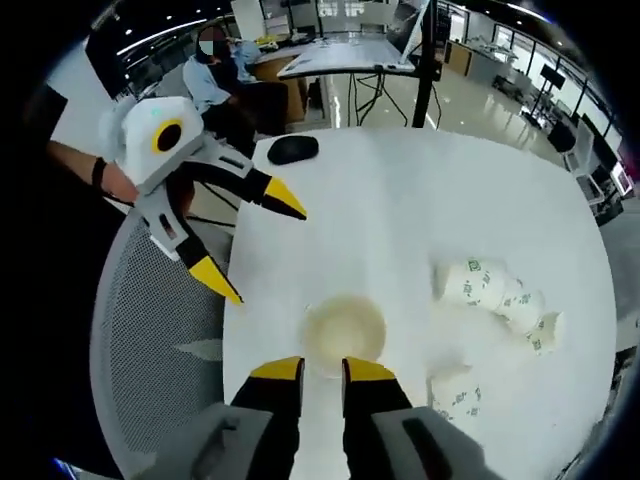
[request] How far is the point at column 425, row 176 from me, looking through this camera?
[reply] around 32.1 centimetres
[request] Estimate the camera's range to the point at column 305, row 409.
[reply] around 20.7 centimetres
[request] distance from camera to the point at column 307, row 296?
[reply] around 26.4 centimetres
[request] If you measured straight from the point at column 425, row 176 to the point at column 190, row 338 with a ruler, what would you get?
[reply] around 48.3 centimetres
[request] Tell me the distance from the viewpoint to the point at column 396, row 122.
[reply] around 147.2 centimetres
